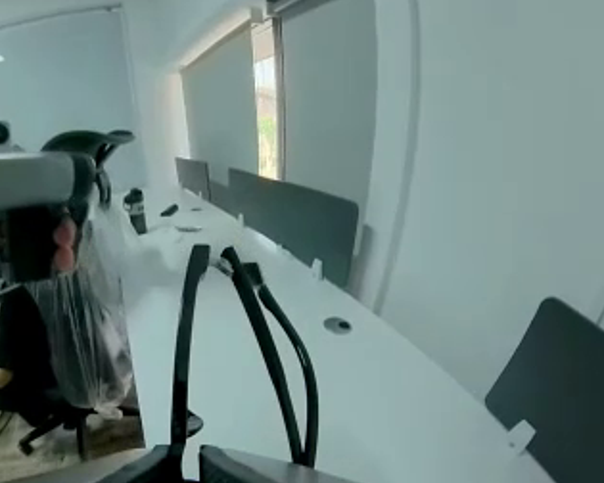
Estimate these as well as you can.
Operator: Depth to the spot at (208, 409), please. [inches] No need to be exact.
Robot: ~17 inches
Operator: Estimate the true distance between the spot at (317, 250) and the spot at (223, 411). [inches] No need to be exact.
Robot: ~22 inches
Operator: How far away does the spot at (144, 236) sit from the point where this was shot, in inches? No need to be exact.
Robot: ~47 inches
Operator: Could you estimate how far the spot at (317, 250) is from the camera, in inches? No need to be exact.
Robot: ~36 inches
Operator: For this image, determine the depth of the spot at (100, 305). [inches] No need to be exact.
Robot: ~26 inches
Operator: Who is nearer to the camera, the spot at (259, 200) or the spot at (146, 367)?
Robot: The spot at (146, 367)
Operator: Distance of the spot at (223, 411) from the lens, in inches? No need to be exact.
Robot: ~17 inches
